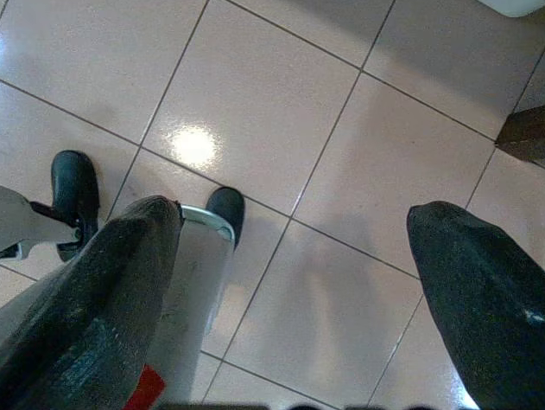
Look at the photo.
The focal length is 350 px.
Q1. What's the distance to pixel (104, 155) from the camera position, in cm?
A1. The camera is 60.5cm from pixel (104, 155).

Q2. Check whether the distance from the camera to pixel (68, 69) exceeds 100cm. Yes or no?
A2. No.

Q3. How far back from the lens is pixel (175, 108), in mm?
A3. 601mm, roughly.

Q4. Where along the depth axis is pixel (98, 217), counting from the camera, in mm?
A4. The depth is 622mm.

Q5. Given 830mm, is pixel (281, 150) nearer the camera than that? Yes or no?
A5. Yes.

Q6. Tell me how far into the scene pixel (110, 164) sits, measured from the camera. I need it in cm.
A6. I'd estimate 60.7cm.

